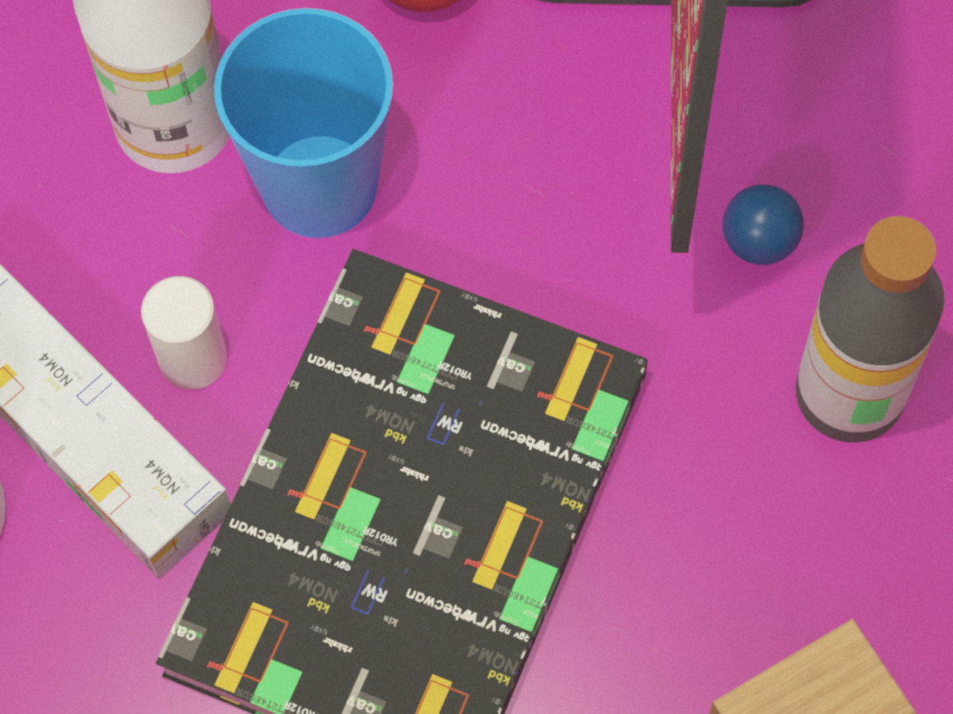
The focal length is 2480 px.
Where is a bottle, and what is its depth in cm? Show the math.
Position in the image: (871, 332)
Endpoints: (816, 310), (928, 347)
Apparent size = sqrt((928 - 816)^2 + (347 - 310)^2) = 118 px
Physical size: about 5.2 cm
Distance from the camera = focal length * physical size / apparent size = 2480 * 5.2 / 118 = 109.3 cm
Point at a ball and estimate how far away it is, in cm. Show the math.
Position in the image: (762, 224)
Endpoints: (723, 224), (803, 224)
Apparent size = 803 - 723 = 80 px
Physical size: about 3.9 cm
Distance from the camera = focal length * physical size / apparent size = 2480 * 3.9 / 80 = 120.9 cm
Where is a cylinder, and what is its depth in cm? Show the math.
Position in the image: (184, 332)
Endpoints: (151, 343), (218, 321)
Apparent size = sqrt((218 - 151)^2 + (343 - 321)^2) = 71 px
Physical size: about 3.3 cm
Distance from the camera = focal length * physical size / apparent size = 2480 * 3.3 / 71 = 115.3 cm
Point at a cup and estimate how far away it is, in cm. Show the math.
Position in the image: (306, 113)
Endpoints: (240, 157), (391, 79)
Apparent size = sqrt((391 - 240)^2 + (157 - 79)^2) = 170 px
Physical size: about 7.9 cm
Distance from the camera = focal length * physical size / apparent size = 2480 * 7.9 / 170 = 115.2 cm
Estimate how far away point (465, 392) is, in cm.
118.0
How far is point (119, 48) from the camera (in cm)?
113.6
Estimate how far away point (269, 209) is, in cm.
122.6
